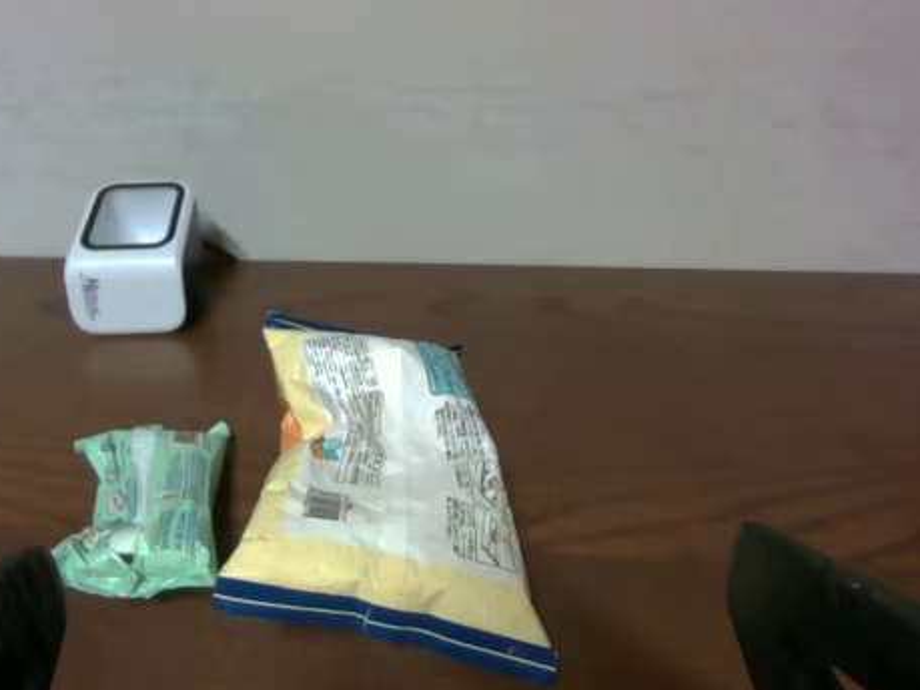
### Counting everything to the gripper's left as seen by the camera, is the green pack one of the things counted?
Yes.

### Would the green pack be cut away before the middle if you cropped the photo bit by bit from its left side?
Yes.

